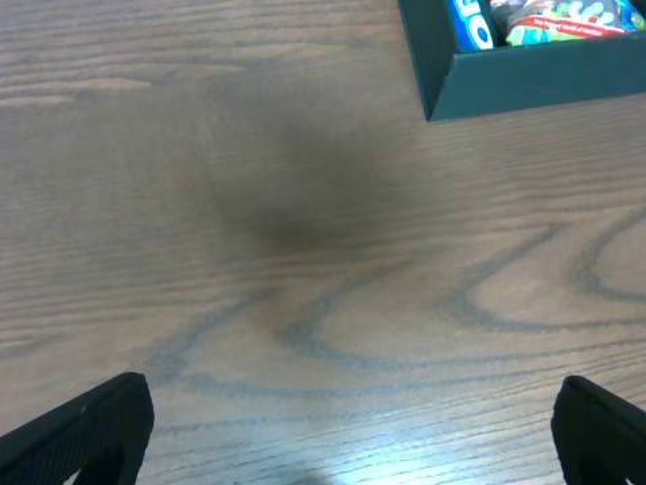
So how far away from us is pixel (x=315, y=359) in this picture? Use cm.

29.2

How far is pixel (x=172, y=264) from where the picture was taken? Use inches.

12.3

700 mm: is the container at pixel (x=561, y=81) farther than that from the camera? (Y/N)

N.

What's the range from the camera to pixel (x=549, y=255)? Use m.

0.306

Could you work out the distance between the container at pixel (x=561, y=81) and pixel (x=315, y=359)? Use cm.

26.5

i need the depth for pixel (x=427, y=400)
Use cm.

28.3

